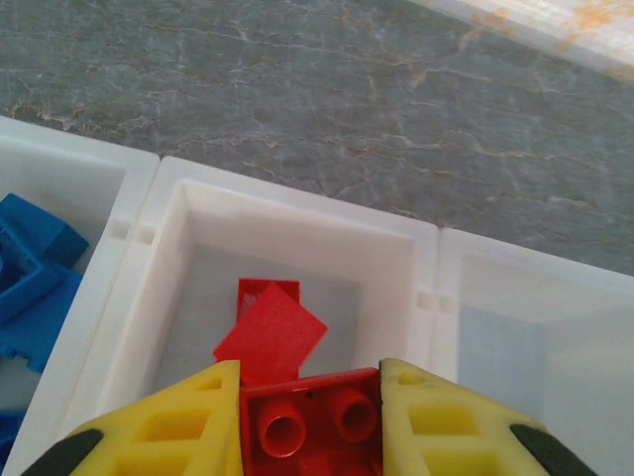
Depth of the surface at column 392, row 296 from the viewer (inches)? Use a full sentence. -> The depth of the surface at column 392, row 296 is 7.0in.
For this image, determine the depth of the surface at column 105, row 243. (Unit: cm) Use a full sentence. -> Relative to the camera, the surface at column 105, row 243 sits at a depth of 14.2cm.
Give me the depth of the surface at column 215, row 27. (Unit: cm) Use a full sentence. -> The depth of the surface at column 215, row 27 is 28.6cm.
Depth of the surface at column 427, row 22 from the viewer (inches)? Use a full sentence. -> The surface at column 427, row 22 is at a depth of 13.0in.
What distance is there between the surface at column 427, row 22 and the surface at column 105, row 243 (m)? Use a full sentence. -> The surface at column 427, row 22 and the surface at column 105, row 243 are 0.318m apart.
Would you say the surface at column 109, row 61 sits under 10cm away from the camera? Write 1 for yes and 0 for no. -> 0
